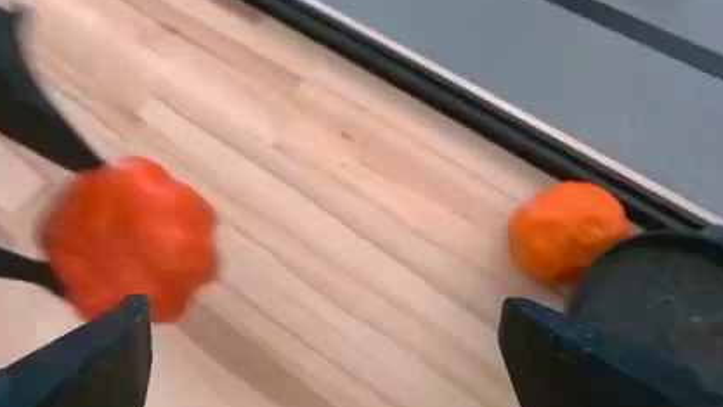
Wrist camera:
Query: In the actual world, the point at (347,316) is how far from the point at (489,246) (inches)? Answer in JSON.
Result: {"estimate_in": 4.9}
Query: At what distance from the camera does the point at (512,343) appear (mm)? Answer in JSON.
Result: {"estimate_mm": 107}
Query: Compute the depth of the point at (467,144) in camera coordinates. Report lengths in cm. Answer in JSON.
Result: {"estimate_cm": 48.9}
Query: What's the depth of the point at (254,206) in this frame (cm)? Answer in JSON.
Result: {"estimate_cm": 45.5}
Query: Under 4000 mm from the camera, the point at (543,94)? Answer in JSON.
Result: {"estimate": true}
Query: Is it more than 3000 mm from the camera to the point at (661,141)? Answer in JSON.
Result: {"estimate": false}
